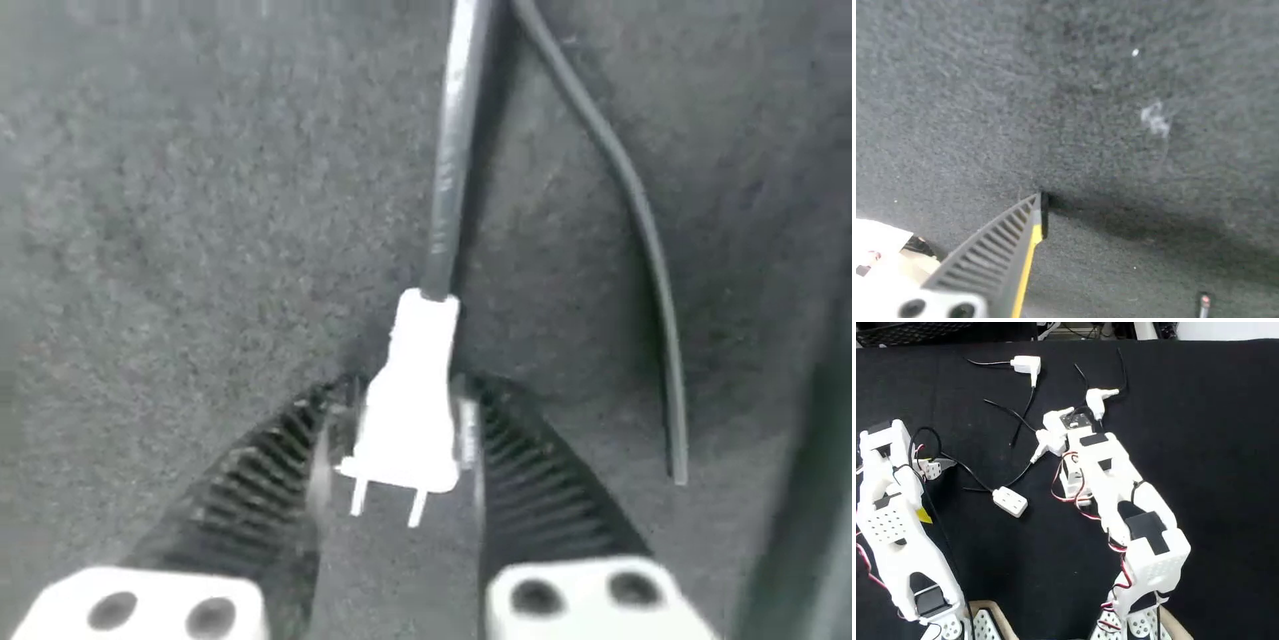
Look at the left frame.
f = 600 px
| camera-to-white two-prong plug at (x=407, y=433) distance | 12 centimetres. |
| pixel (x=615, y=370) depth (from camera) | 12 centimetres. |
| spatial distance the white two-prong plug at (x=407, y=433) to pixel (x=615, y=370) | 4 centimetres. |
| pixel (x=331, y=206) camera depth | 10 centimetres. |
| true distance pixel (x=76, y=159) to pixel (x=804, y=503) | 16 centimetres. |
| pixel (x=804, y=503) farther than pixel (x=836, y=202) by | 3 centimetres. |
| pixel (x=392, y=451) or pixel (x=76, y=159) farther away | Pixel (x=392, y=451). |
